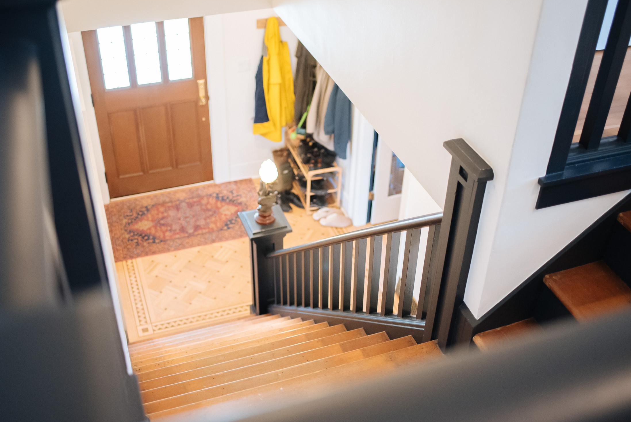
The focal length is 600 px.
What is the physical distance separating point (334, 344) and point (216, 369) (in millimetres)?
592

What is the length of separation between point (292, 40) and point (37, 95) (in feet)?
18.2

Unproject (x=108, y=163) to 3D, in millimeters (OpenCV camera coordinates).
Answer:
(-2088, -480, 6030)

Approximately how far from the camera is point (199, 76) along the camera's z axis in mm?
5884

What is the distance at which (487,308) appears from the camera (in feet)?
7.41

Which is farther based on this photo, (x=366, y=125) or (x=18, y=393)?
(x=366, y=125)

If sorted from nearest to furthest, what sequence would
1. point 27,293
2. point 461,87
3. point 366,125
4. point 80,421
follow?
point 80,421, point 27,293, point 461,87, point 366,125

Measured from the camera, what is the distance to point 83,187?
0.81 meters

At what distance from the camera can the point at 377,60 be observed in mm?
2678

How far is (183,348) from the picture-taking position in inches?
142

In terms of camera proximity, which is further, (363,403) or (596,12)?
(596,12)

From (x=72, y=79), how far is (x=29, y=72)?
870 mm

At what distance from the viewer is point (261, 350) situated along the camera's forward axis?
312 cm

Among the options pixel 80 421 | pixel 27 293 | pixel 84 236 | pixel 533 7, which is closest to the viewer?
pixel 80 421

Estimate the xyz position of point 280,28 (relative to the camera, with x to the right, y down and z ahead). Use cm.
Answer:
(-34, -174, 574)

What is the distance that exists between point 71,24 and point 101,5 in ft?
0.65

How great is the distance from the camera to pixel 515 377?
244 mm

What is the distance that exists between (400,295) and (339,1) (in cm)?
146

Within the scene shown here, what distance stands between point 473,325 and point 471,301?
0.09m

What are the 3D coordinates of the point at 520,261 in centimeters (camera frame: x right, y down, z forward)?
(73, 18, 216)

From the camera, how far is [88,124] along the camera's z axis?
18.2ft

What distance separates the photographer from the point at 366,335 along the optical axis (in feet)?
10.4

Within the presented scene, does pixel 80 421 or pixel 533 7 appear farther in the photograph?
pixel 533 7
